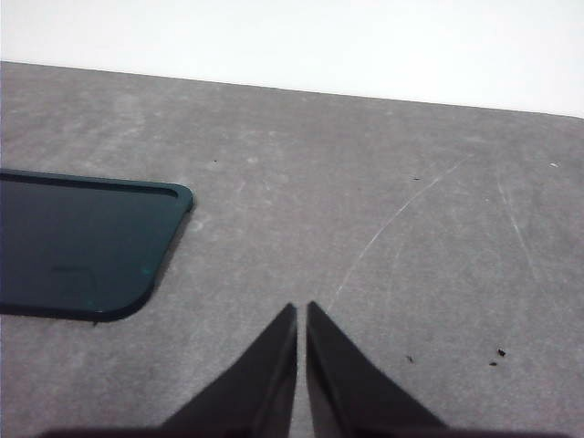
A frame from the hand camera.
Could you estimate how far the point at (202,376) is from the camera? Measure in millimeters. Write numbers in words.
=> two hundred thirty-two millimetres
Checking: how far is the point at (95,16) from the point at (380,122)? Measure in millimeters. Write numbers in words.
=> four hundred sixty-six millimetres
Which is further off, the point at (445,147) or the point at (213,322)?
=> the point at (445,147)
